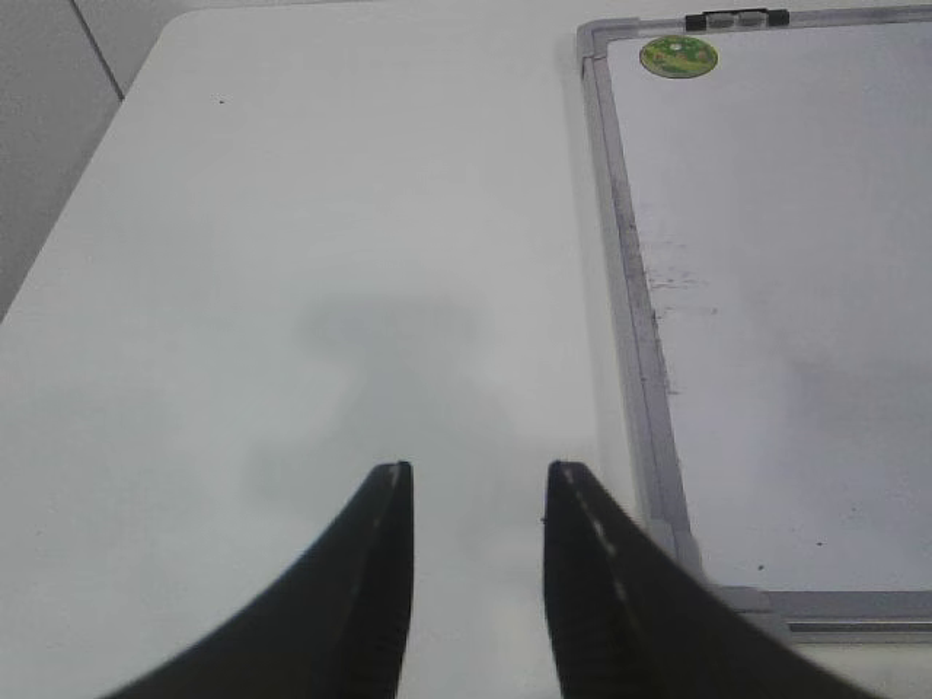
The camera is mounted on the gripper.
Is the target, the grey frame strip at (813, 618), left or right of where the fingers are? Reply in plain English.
I'd say right.
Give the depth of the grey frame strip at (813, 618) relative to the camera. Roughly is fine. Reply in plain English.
About 286 millimetres from the camera.
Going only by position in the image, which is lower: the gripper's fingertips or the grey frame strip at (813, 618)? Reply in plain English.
In the image, the grey frame strip at (813, 618) appears lower than the gripper's fingertips.
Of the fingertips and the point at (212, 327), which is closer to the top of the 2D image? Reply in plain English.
The point at (212, 327) is nearer the top of the 2D image than the fingertips.
